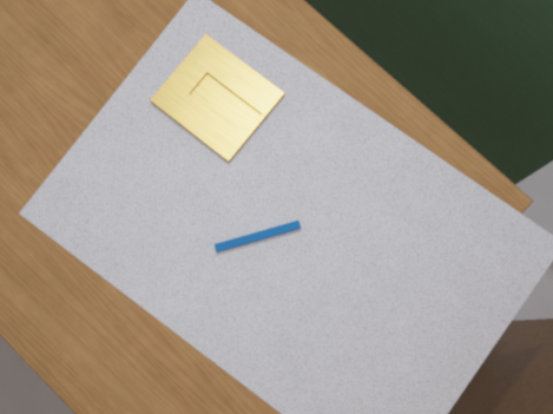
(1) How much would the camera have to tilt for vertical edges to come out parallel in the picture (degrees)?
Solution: 80
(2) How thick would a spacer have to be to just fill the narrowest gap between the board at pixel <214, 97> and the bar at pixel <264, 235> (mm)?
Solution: 116
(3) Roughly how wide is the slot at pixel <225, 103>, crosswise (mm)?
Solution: 45
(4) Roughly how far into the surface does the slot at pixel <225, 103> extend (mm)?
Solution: 6
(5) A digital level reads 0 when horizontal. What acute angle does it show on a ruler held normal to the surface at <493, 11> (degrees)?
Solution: 0
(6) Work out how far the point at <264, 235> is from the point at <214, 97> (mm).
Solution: 230
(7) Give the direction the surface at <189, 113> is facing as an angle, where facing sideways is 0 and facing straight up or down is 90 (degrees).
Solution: 90
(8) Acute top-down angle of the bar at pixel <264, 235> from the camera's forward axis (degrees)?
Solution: 78
